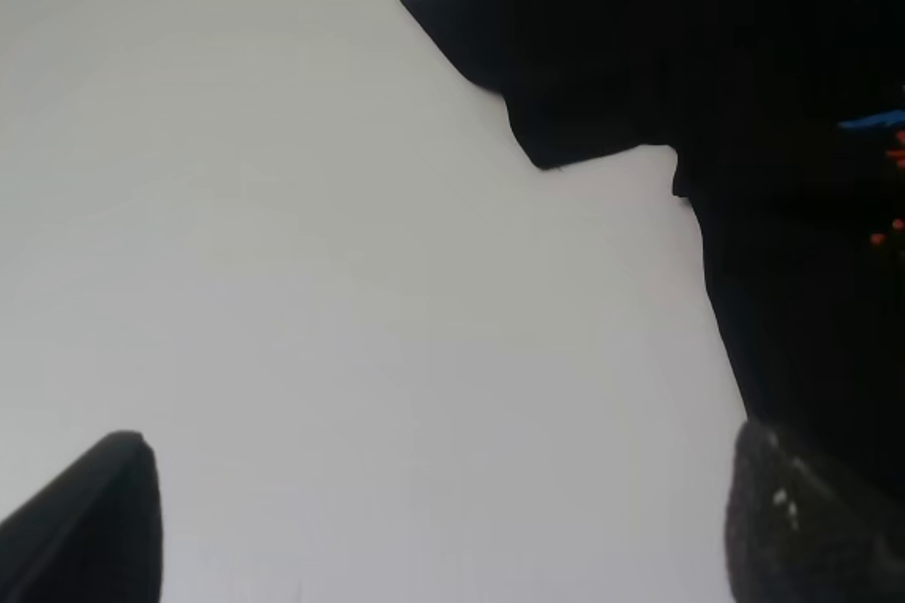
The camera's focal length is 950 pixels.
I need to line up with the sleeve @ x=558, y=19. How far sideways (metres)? 0.083 metres right.
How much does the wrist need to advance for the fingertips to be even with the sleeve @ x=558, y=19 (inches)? 17.2 inches.
